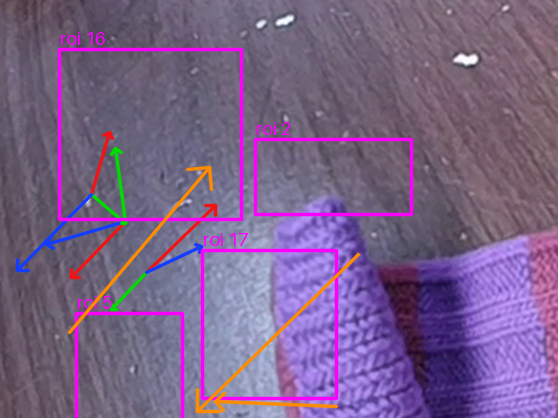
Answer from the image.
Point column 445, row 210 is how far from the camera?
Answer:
11.7 cm
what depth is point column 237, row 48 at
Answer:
16.0 cm
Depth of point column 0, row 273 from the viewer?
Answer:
17.6 cm
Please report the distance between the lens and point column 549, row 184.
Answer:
10.8 cm
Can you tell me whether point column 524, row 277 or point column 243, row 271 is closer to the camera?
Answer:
Point column 524, row 277
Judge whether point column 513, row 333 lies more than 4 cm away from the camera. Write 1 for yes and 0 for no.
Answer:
1
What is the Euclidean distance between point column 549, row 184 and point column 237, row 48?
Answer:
8.7 cm
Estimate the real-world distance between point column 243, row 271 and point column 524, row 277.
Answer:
5.9 cm
